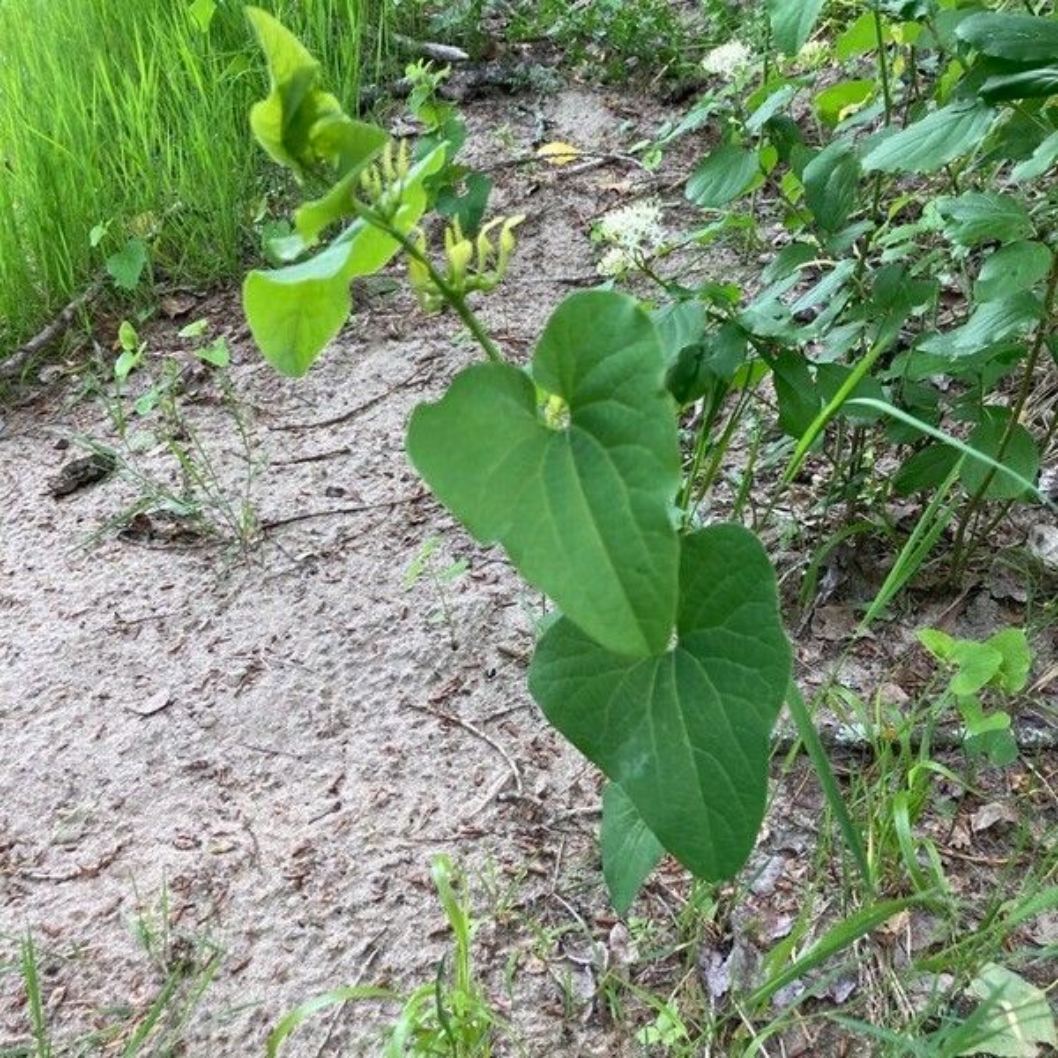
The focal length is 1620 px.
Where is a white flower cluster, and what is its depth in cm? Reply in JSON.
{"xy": [630, 237], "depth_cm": 72.9}
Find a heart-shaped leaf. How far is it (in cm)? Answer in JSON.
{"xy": [570, 468], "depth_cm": 52.9}
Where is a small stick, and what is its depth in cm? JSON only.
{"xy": [339, 512], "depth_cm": 106.7}
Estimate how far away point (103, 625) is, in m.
1.012
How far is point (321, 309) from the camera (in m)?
0.593
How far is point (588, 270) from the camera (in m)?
1.249
